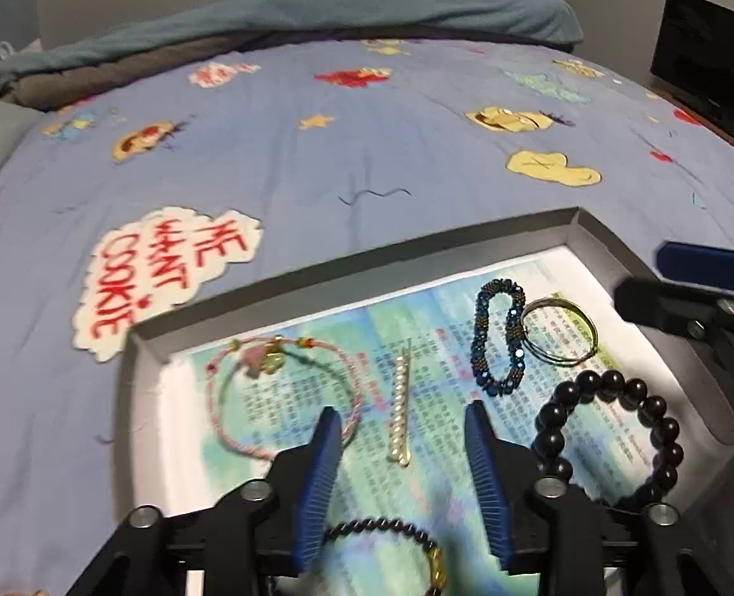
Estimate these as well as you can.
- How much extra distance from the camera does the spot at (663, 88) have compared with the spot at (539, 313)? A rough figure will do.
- 90 cm
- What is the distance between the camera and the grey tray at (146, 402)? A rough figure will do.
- 18 cm
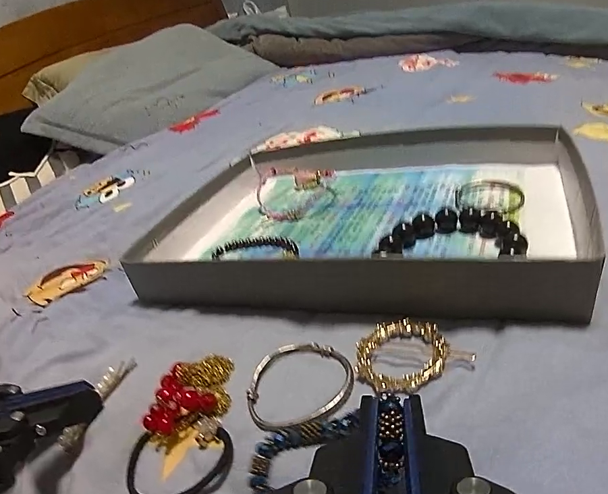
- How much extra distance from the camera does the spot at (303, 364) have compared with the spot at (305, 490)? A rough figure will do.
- 11 cm
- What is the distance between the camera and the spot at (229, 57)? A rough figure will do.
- 120 cm
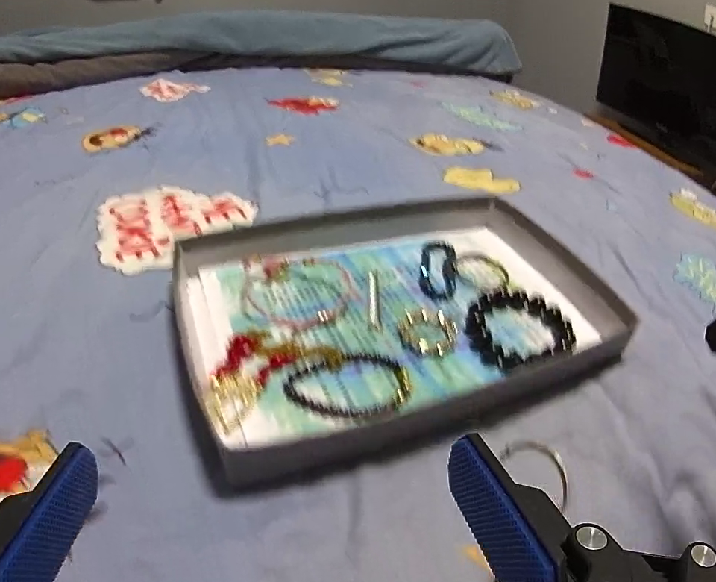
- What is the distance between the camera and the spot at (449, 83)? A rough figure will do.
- 111 cm
